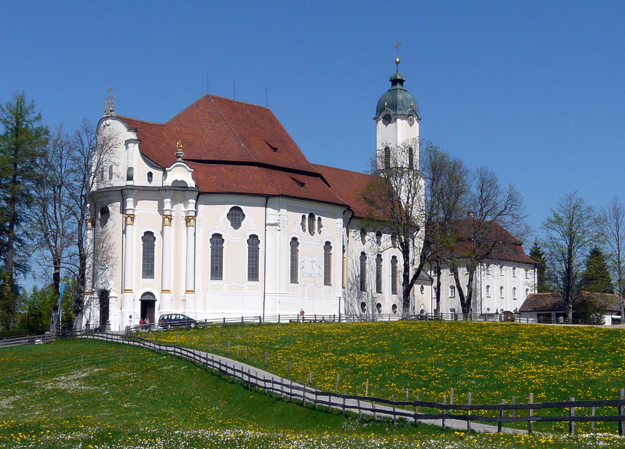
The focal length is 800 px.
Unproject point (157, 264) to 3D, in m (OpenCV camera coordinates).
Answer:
(-11.35, 2.96, 58.75)

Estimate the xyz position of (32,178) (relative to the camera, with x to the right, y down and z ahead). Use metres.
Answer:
(-22.42, -3.68, 64.19)

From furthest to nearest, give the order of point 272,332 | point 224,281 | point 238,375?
point 224,281 > point 272,332 > point 238,375

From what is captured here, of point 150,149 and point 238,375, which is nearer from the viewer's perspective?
point 238,375

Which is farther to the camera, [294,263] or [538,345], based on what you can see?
[294,263]

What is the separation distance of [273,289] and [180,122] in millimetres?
16255

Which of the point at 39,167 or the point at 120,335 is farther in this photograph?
the point at 39,167

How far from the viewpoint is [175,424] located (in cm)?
2697

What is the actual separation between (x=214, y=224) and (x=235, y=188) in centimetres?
319

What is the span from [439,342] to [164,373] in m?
14.7

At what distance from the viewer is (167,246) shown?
192 feet

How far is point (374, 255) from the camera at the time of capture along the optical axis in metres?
73.2

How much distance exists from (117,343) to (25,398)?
13.7 meters

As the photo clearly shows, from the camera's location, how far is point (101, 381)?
35.8m

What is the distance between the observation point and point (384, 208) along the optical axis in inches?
2589

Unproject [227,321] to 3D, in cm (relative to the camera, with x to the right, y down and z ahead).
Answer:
(-612, 692, 5741)

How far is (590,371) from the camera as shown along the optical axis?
3234 centimetres

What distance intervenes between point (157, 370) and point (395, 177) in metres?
34.1

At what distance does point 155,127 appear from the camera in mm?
64125

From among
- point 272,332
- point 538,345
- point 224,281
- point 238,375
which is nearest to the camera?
point 238,375

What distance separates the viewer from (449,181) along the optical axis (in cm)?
6631

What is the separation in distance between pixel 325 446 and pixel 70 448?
6.70 m

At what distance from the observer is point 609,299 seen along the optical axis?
256ft
